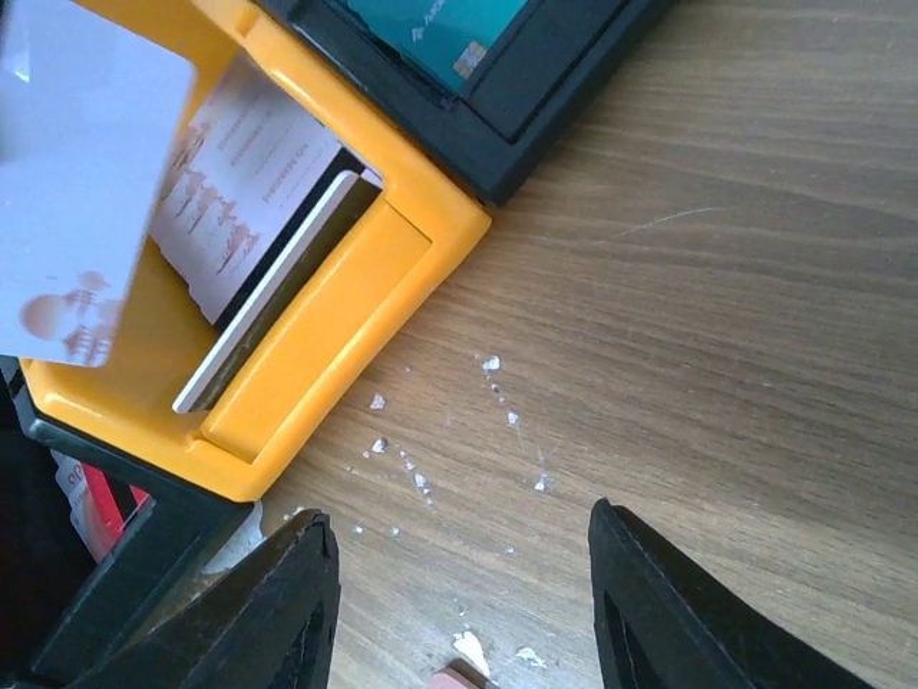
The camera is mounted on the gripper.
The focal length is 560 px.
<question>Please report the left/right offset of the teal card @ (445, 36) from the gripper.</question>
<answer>0.6 centimeters to the left.</answer>
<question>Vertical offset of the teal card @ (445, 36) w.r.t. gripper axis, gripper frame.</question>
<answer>8.2 centimeters up.</answer>
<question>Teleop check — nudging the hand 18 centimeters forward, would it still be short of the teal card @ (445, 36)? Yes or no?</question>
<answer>No.</answer>
